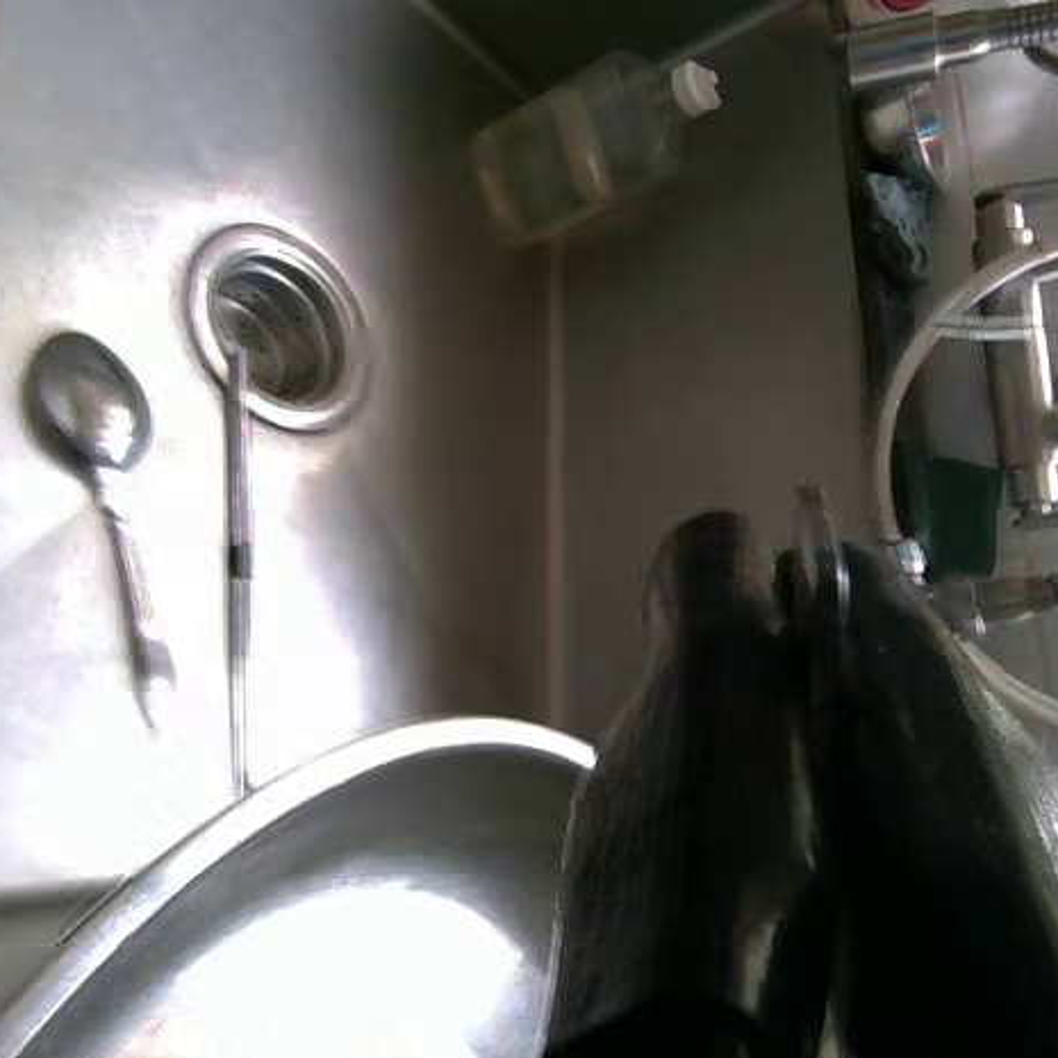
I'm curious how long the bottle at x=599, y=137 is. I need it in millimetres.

Somewhere around 172 millimetres.

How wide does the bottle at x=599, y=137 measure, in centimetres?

I'd say 7.9 centimetres.

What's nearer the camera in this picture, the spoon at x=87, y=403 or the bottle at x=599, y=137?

Pretty sure it's the spoon.

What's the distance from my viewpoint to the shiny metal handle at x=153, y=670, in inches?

That's 14.9 inches.

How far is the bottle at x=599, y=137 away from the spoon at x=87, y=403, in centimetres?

Close to 33.9 centimetres.

